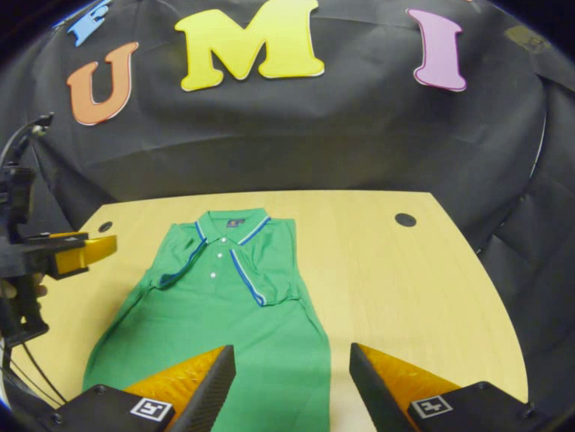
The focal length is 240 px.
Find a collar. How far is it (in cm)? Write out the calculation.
Position in the image: (215, 228)
Endpoints: (197, 229), (264, 225)
Apparent size = sqrt((264 - 197)^2 + (229 - 225)^2) = 67 px
Physical size: about 15.8 cm
Depth = focal length * physical size / apparent size = 240 * 15.8 / 67 = 56.6 cm
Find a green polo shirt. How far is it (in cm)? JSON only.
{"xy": [218, 294], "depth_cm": 39.2}
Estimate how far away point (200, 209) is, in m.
0.618
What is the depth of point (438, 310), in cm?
33.6
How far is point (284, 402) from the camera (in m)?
0.243
